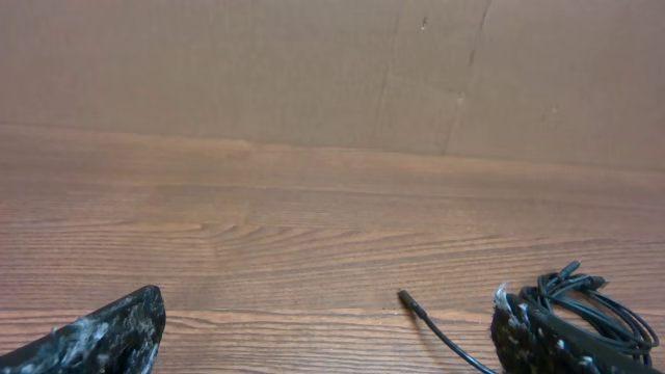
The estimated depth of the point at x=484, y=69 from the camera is 59.4 cm.
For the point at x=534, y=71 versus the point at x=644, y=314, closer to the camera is the point at x=644, y=314.
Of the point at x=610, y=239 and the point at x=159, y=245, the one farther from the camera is the point at x=610, y=239.
